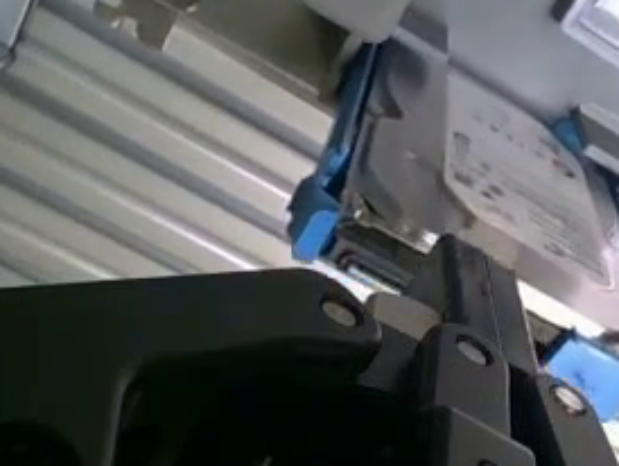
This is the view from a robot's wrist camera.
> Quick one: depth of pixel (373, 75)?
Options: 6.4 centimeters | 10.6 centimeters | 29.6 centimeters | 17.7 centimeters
29.6 centimeters
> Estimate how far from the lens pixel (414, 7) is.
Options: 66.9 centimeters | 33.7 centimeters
33.7 centimeters
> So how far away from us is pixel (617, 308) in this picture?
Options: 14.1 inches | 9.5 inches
9.5 inches
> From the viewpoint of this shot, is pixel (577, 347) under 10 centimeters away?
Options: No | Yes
No
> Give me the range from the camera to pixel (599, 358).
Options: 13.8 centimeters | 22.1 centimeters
22.1 centimeters
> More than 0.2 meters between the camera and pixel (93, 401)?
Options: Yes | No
No
